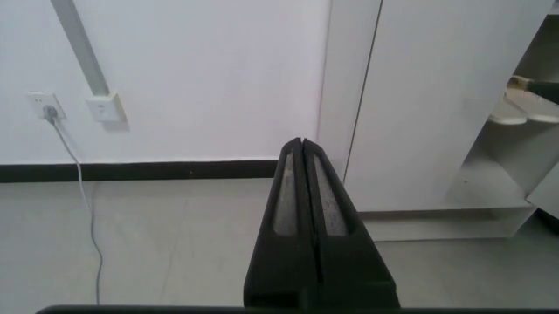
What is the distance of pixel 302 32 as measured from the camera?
62.2 cm

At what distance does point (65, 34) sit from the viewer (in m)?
0.587

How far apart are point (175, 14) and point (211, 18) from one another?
0.074m

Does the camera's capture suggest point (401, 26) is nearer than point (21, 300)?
Yes

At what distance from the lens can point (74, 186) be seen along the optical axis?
831 mm

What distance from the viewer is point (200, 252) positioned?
2.312 ft

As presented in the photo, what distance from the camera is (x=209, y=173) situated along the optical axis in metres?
0.834

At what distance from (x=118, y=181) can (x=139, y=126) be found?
0.211 meters

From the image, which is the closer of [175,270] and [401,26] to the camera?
[401,26]

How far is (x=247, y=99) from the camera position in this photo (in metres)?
0.714

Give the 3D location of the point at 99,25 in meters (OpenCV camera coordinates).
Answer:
(-0.380, -0.287, 0.594)

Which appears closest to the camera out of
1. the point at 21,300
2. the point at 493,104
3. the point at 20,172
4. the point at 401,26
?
the point at 401,26

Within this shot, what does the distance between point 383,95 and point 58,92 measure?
0.736 meters

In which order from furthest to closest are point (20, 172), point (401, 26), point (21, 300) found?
point (20, 172) > point (21, 300) > point (401, 26)

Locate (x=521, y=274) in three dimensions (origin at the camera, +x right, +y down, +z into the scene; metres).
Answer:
(0.603, 0.282, 0.687)

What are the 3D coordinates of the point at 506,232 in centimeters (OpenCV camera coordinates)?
(61.9, 19.6, 75.5)

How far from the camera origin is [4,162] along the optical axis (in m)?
0.792

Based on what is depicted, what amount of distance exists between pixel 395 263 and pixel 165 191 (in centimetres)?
65.4

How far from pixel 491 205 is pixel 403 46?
1.640 ft

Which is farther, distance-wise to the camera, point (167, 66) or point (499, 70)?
point (167, 66)

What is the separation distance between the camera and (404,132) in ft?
1.616

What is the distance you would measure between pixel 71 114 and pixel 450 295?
1023mm

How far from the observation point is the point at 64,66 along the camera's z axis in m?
0.641
